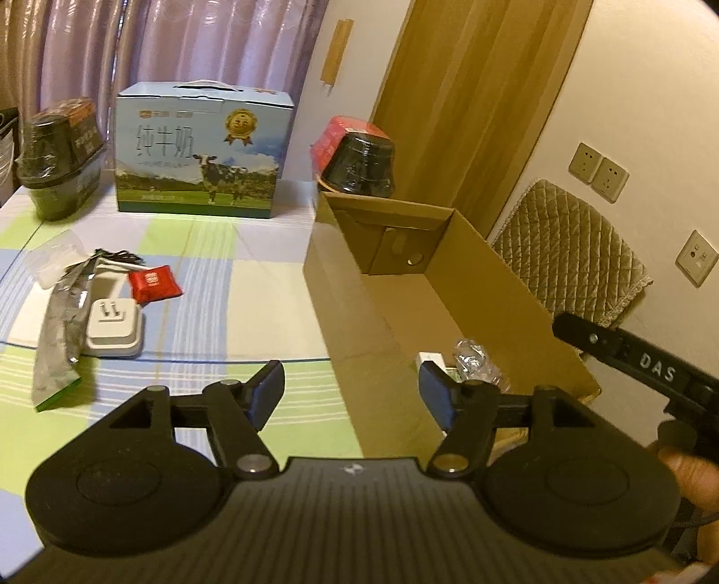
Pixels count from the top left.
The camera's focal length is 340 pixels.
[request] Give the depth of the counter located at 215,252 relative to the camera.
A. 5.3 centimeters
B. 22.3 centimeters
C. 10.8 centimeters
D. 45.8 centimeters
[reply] D
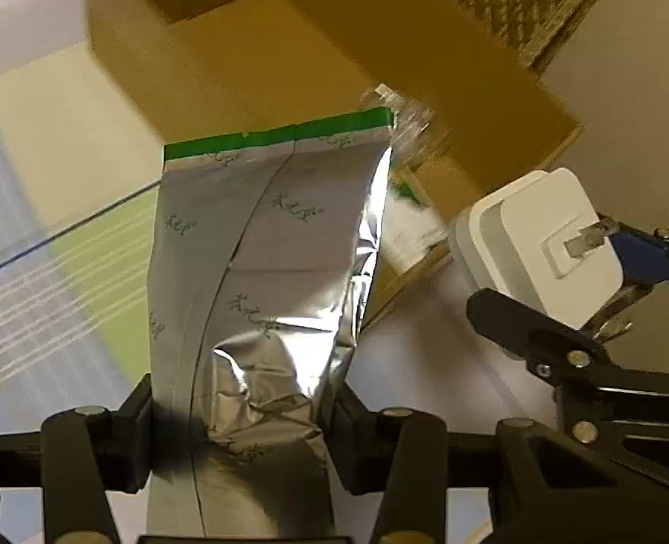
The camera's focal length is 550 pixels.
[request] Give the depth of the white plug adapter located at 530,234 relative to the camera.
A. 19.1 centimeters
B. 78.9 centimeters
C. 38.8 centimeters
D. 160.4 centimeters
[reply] A
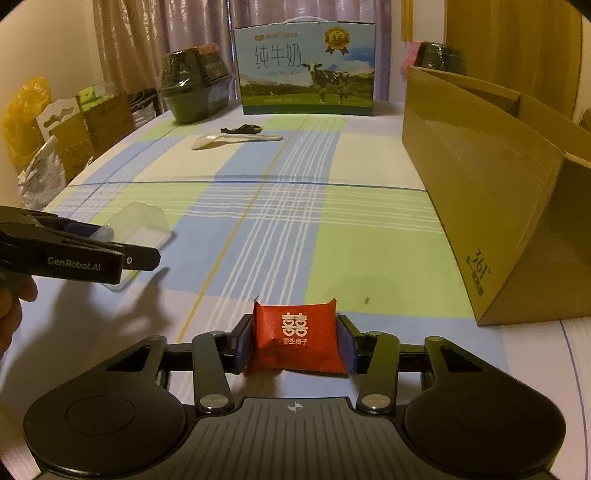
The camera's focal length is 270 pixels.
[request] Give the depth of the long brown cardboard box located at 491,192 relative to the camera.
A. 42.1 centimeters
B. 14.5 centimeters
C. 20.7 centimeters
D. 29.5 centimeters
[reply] B
